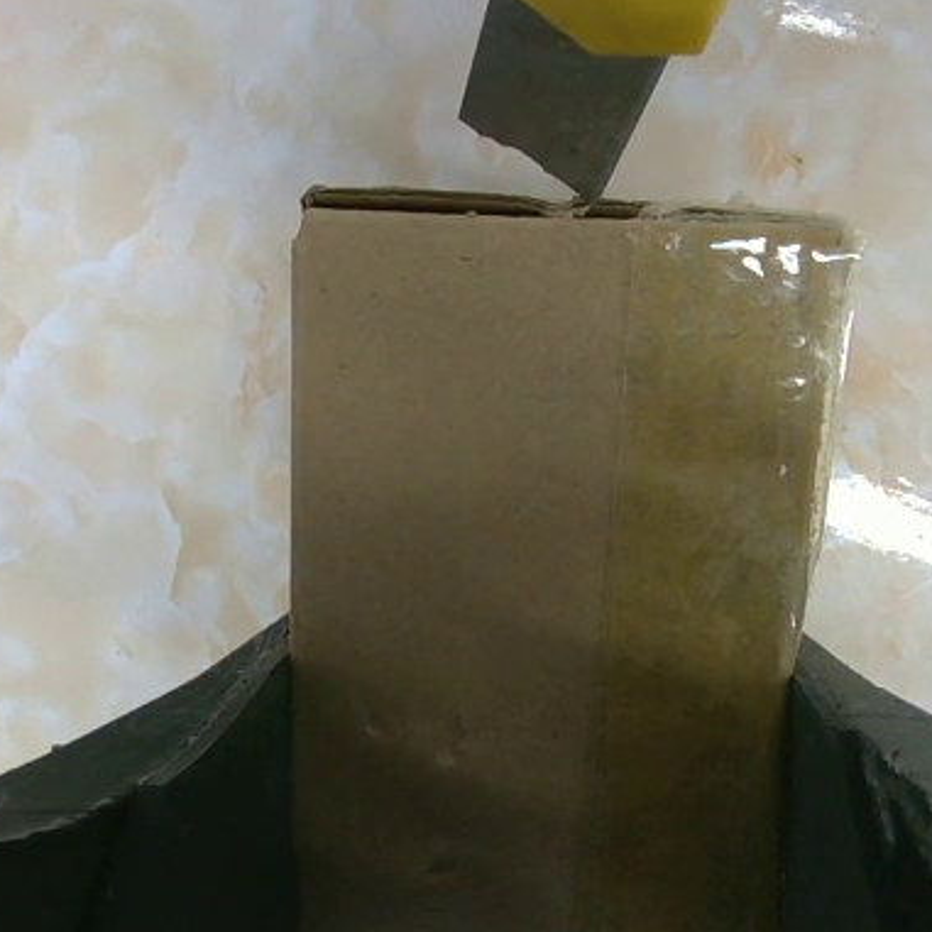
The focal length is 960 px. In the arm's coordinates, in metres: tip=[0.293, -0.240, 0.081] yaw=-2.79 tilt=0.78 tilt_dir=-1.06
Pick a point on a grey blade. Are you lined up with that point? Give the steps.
Grey blade: pixel (556, 101)
Spot straight below the gripper: (529, 628)
Gap right in the image ~ 0.012 m
Gap up in the image ~ 0.064 m
Image right, in the arm's axes = (cos(yaw), sin(yaw)) = (cos(-2.79), sin(-2.79)) = (-0.939, -0.344)
Image up, in the arm's axes = (-sin(yaw), cos(yaw)) = (0.344, -0.939)
Move = gap right * image right + gap up * image up = 0.012 * (-0.939, -0.344) + 0.064 * (0.344, -0.939) = (0.011, -0.064) m
Goal = tip + move = (0.293, -0.240) + (0.011, -0.064) = (0.304, -0.304) m
Length of the move = sqrt(0.011**2 + (-0.064)**2) = 0.065 m
Lined up (within 0.02 m)? 0.065 >= 0.02, so no
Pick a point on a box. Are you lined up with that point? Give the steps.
Box: pixel (563, 407)
Spot straight below the gripper: (529, 628)
Gap right in the image ~ 0.011 m
Gap up in the image ~ 0.034 m
Image right, in the arm's axes = (cos(yaw), sin(yaw)) = (cos(-2.79), sin(-2.79)) = (-0.939, -0.344)
Image up, in the arm's axes = (-sin(yaw), cos(yaw)) = (0.344, -0.939)
Move = gap right * image right + gap up * image up = 0.011 * (-0.939, -0.344) + 0.034 * (0.344, -0.939) = (0.001, -0.036) m
Goal = tip + move = (0.293, -0.240) + (0.001, -0.036) = (0.294, -0.276) m
Length of the move = sqrt(0.001**2 + (-0.036)**2) = 0.036 m
Lined up (within 0.02 m)? 0.036 >= 0.02, so no
